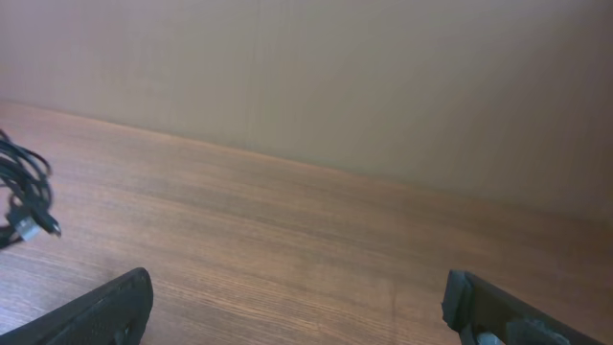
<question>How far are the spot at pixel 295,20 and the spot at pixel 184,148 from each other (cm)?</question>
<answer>32.0</answer>
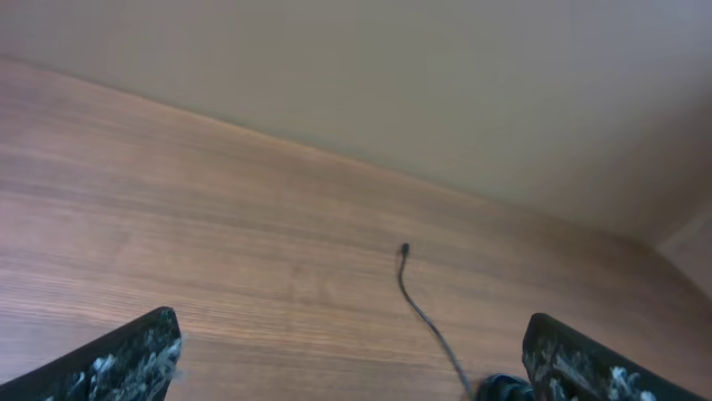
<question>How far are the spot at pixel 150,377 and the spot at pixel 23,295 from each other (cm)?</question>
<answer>27.6</answer>
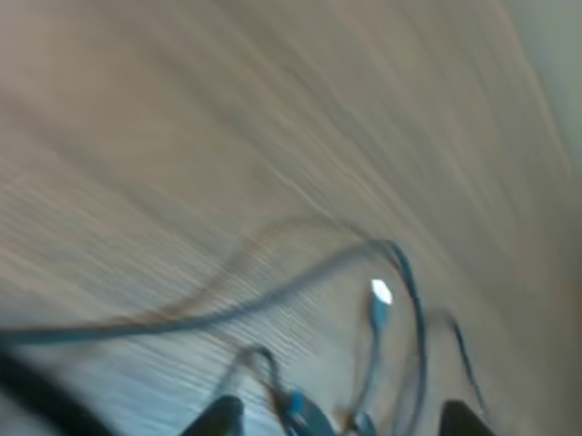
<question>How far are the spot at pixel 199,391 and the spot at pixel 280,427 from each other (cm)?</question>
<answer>5.6</answer>
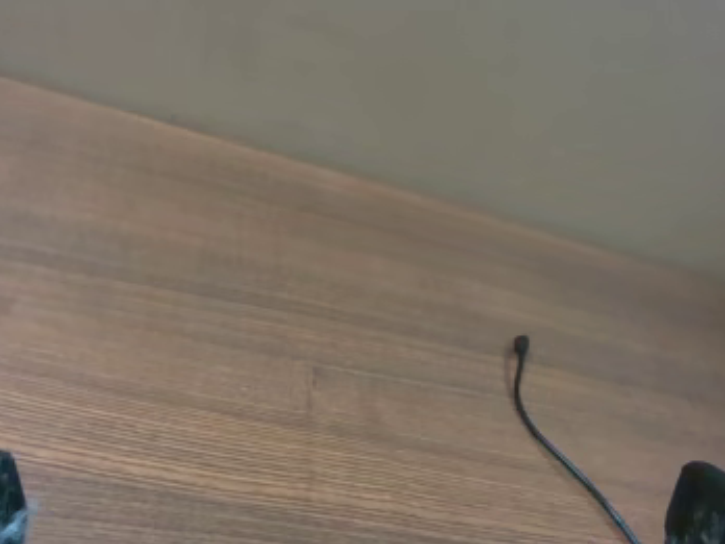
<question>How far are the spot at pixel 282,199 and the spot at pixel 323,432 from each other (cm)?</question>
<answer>24.5</answer>
